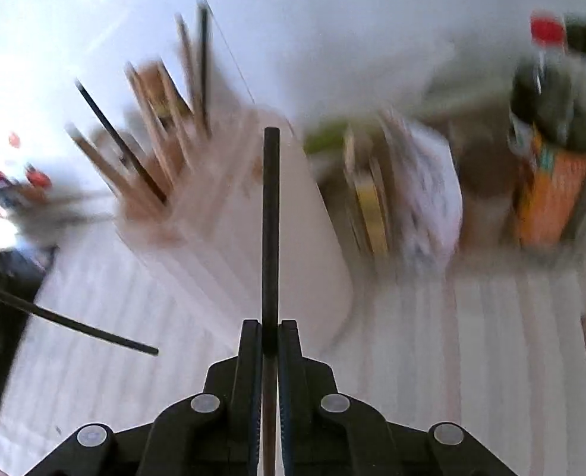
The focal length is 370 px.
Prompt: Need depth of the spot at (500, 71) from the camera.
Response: Approximately 295 mm

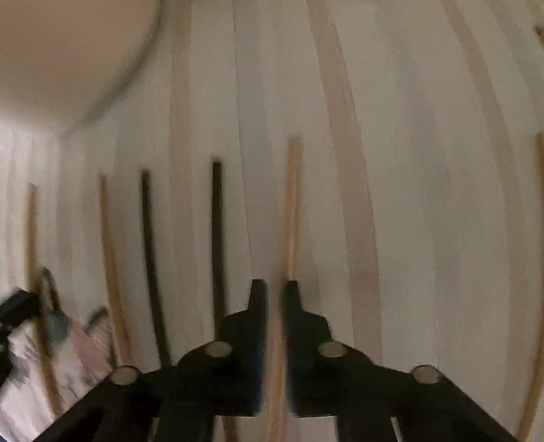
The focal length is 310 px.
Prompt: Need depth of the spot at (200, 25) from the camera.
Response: Approximately 149 mm

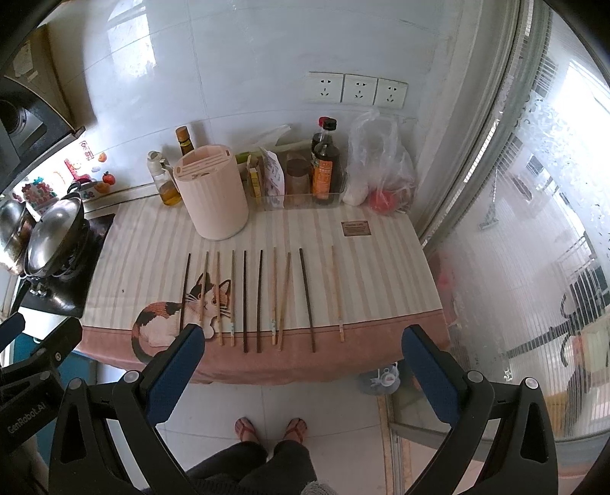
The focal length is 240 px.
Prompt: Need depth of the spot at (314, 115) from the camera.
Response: Approximately 544 mm

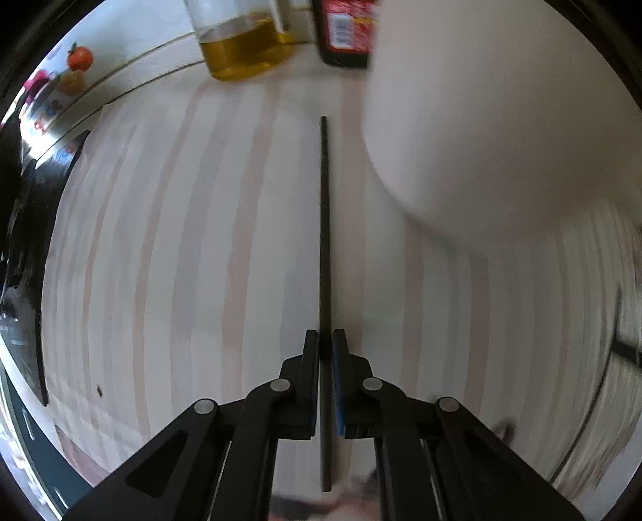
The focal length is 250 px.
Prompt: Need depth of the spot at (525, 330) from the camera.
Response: Approximately 110 mm

